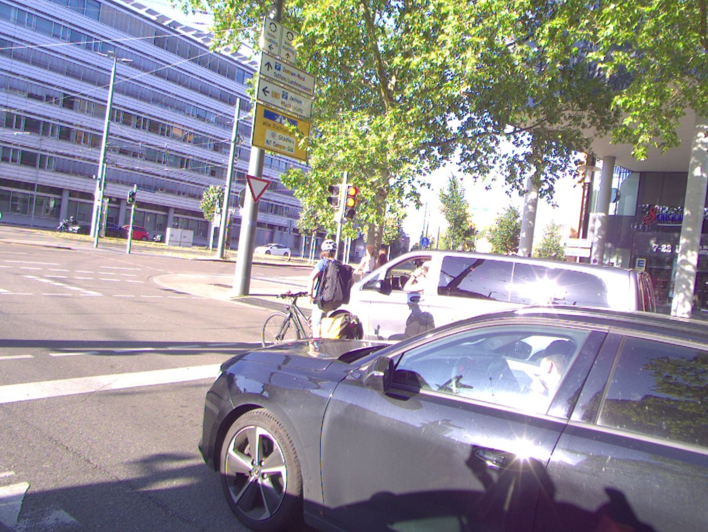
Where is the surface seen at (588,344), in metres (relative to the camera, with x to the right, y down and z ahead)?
(0.97, 0.31, 2.02)

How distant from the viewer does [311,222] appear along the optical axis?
135 feet

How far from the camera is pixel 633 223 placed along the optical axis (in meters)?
36.3

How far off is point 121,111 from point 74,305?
190 feet

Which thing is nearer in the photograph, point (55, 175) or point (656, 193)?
point (656, 193)

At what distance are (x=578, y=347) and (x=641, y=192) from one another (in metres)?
40.0

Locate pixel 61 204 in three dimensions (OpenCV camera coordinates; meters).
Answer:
(-31.01, -6.32, 58.24)

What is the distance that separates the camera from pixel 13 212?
196 feet

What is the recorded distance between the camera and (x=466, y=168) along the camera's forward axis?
883 inches

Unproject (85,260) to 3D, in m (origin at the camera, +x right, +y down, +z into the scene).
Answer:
(-10.87, -0.24, 22.13)

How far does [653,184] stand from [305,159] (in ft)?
107

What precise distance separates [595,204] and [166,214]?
51.7 m

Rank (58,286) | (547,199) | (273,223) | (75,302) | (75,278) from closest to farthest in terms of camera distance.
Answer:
(75,302), (58,286), (75,278), (547,199), (273,223)

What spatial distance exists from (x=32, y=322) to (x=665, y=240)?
114 feet

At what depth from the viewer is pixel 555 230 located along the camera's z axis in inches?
2034

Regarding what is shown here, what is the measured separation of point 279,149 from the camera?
15.4m

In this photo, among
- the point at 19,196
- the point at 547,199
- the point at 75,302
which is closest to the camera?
the point at 75,302

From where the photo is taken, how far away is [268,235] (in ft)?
266

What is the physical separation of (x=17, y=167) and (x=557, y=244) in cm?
5513

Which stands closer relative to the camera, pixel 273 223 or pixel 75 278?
pixel 75 278

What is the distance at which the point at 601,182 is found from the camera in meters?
33.6

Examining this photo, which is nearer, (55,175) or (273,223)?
(55,175)

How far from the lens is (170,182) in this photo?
6623cm
